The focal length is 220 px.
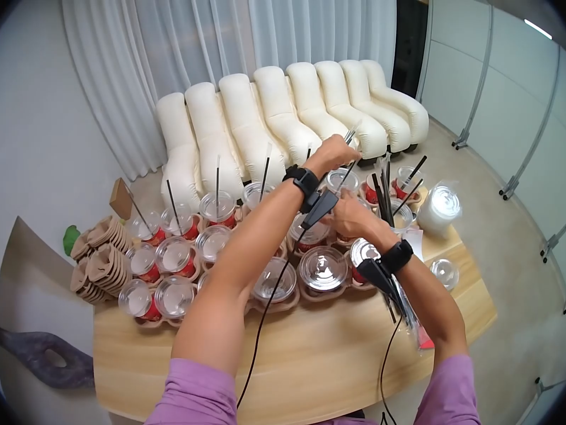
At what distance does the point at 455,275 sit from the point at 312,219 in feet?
1.52

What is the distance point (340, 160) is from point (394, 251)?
17.8cm

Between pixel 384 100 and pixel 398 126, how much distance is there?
0.41 metres

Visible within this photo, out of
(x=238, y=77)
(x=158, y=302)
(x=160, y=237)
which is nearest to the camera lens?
(x=158, y=302)

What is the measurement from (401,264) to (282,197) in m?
0.21

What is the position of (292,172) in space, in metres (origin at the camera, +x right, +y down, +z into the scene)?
(0.014, -0.058, 0.316)

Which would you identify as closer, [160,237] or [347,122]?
[160,237]

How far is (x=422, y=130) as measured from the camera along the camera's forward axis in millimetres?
1562

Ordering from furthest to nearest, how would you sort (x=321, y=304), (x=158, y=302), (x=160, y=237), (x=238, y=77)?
(x=238, y=77) → (x=160, y=237) → (x=321, y=304) → (x=158, y=302)

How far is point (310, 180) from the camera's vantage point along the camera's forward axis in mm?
317

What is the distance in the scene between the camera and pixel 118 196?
1.41 meters

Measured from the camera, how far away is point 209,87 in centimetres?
150.2

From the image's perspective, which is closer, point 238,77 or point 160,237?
point 160,237

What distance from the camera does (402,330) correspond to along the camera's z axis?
39.7 centimetres

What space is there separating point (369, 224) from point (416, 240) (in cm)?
28.2

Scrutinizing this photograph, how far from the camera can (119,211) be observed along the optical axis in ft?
4.50

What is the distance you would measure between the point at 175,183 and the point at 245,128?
758 millimetres

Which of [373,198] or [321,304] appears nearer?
[321,304]

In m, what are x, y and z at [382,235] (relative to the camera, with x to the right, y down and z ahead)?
(0.154, 0.036, 0.313)

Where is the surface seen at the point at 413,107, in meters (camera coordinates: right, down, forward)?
(1.175, -0.931, 1.531)

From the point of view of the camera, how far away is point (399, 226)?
1.691 ft

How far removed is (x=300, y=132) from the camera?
4.048ft

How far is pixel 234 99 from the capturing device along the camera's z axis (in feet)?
5.21
